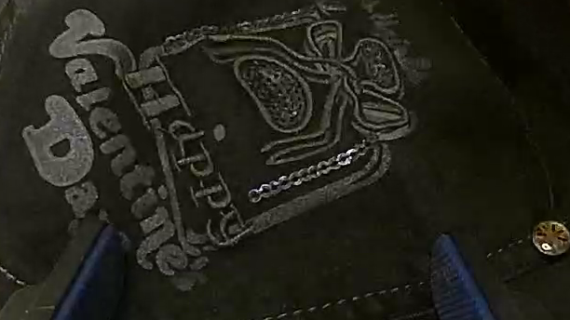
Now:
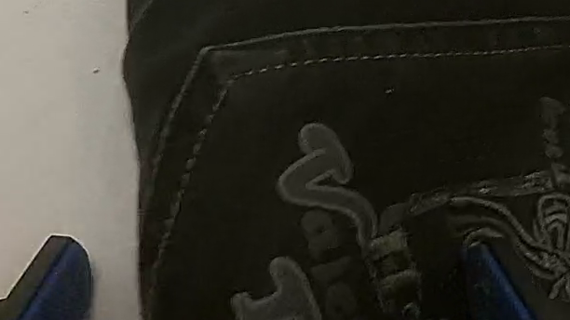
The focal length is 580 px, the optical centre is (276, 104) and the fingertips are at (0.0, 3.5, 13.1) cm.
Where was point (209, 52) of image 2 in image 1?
out of view
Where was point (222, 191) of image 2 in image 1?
[16, 69]
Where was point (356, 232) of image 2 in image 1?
[115, 68]
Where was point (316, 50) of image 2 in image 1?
out of view
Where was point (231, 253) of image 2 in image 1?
[22, 106]
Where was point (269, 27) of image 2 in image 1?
out of view
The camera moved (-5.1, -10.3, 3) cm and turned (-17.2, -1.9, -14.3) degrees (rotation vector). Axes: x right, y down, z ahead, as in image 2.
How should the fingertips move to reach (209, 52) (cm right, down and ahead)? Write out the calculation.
Match in image 1: out of view, so can't triangulate
Estimated depth ≈ 13.0 cm
Right of the camera = (x − centre x) × depth / focal length = (209 − 276) × 13.0 / 580 = -1.5 cm
Down from the camera = (y − centre y) × depth / focal length = (52 − 104) × 13.0 / 580 = -1.2 cm
From the fingertips = (right, down, depth) − fingertips = (-1.5, -1.2, 13.0) − (0.0, 3.5, 13.1) = (-1.5, -4.7, -0.1) cm
Is that point where the fingertips would close? no
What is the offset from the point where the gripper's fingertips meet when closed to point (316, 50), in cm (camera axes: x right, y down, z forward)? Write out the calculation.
Match in image 1: out of view, so can't triangulate
Estimated depth ≈ 13.1 cm
Right of the camera = (x − centre x) × depth / focal length = (316 − 276) × 13.1 / 580 = 0.9 cm
Down from the camera = (y − centre y) × depth / focal length = (50 − 104) × 13.1 / 580 = -1.2 cm
From the fingertips = (right, down, depth) − fingertips = (0.9, -1.2, 13.1) − (0.0, 3.5, 13.1) = (0.9, -4.7, 0.0) cm
Is that point where the fingertips would close? no
